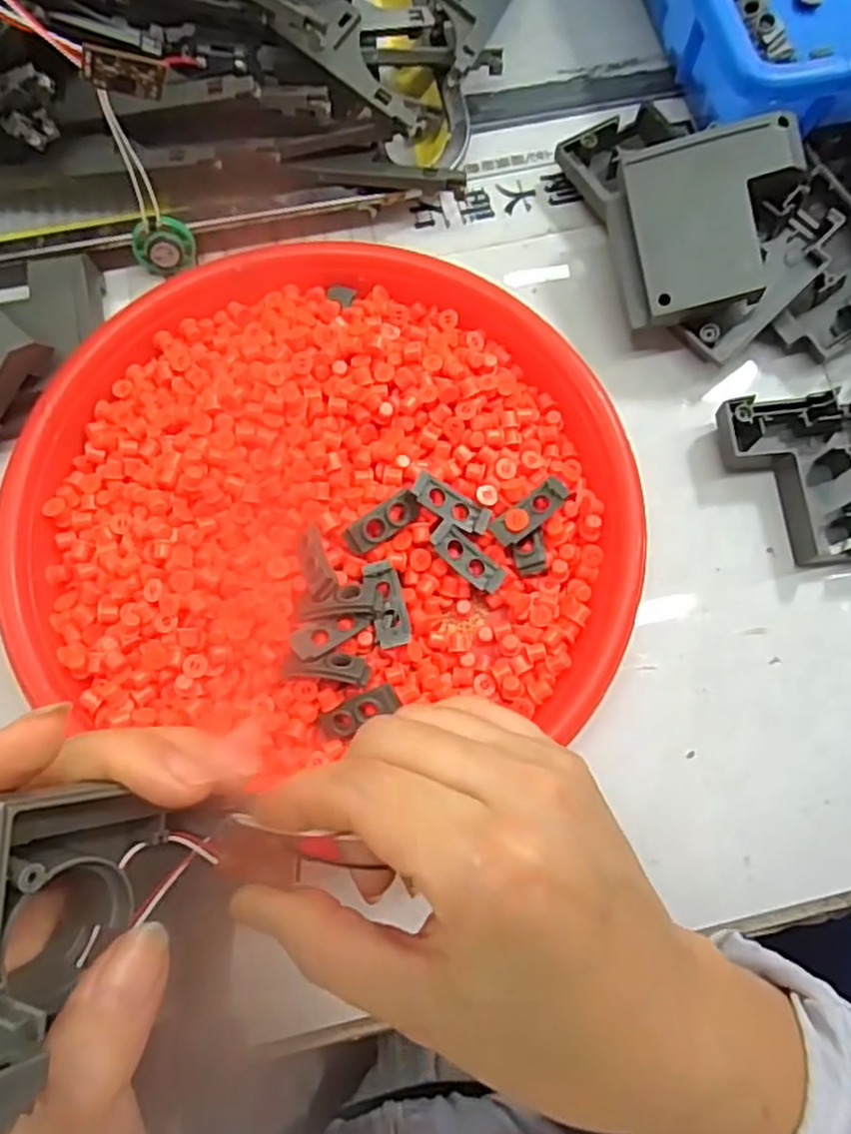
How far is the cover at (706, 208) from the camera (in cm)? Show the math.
Endpoints: (605, 221), (805, 168)
Physical size ≈ 9.1 cm
Size in the image = √((805 − 605)² + (221 − 168)²) = 207 px
Focal length ≈ 720 px
Depth = focal length × physical size / size in the image = 720 × 9.1 / 207 = 31.7 cm
